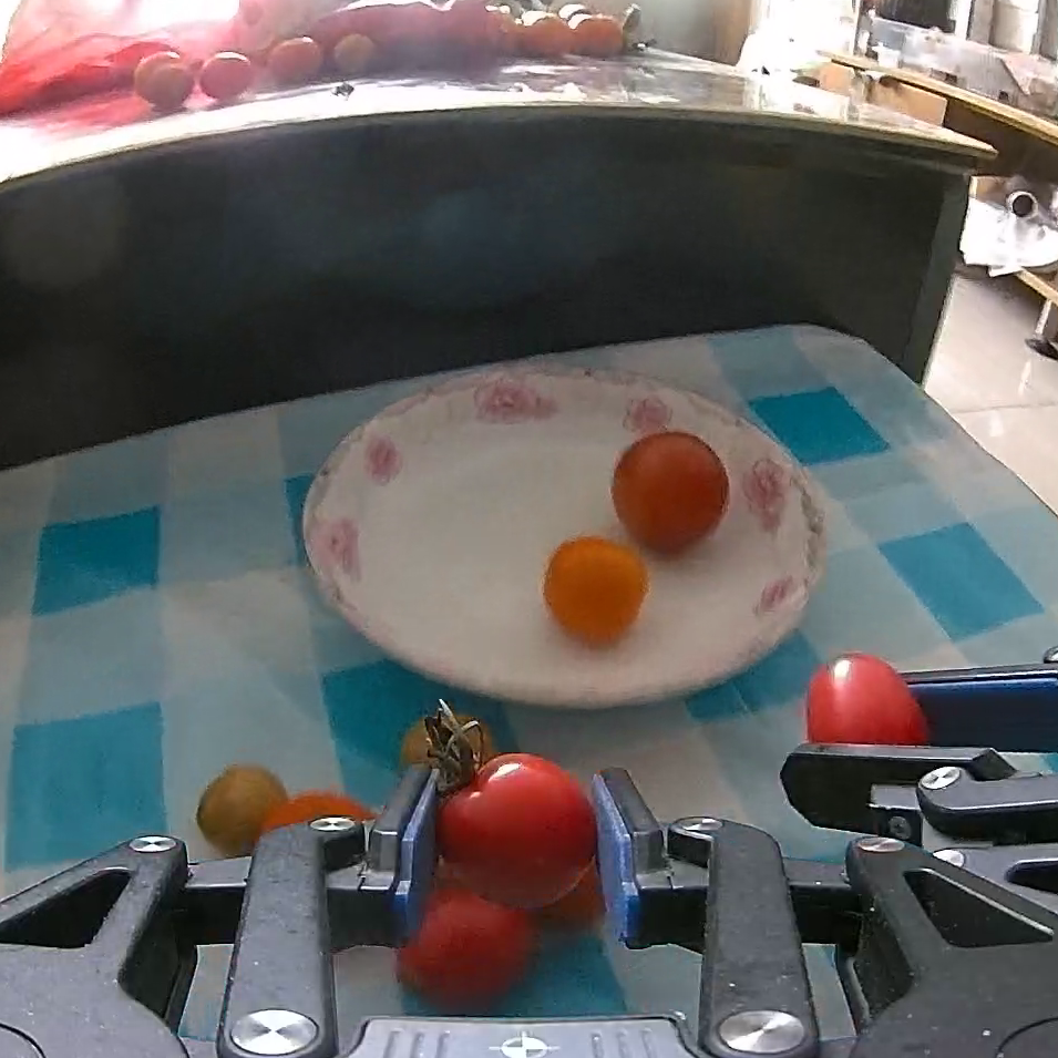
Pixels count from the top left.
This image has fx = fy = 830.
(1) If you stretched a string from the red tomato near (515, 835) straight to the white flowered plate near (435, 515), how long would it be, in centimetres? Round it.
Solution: 20 cm
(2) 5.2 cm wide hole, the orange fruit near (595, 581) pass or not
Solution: yes
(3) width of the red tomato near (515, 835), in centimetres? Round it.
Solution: 3 cm
